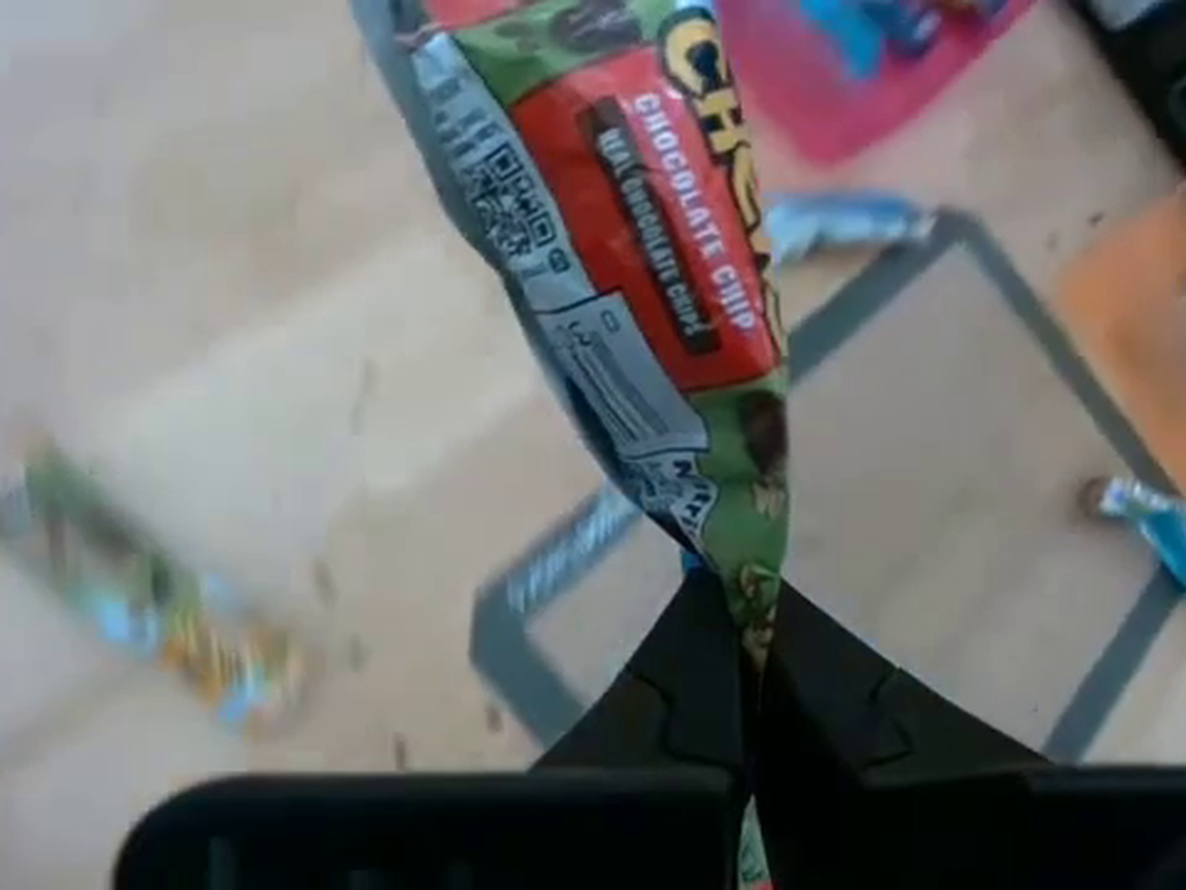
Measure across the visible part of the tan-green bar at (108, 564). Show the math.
Real size ≈ 13.4 cm
Edges: (2, 482), (293, 707)
Size in the image = √((293 - 2)² + (707 - 482)²) = 368 px
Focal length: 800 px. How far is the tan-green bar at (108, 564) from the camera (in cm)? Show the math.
Depth = focal length × real size / size in the image = 800 × 13.4 / 368 = 29.1 cm
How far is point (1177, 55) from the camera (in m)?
0.588
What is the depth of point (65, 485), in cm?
28.6
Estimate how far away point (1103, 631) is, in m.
0.483
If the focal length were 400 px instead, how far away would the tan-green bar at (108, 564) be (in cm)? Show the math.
Depth = focal length × real size / size in the image = 400 × 13.4 / 368 = 14.6 cm
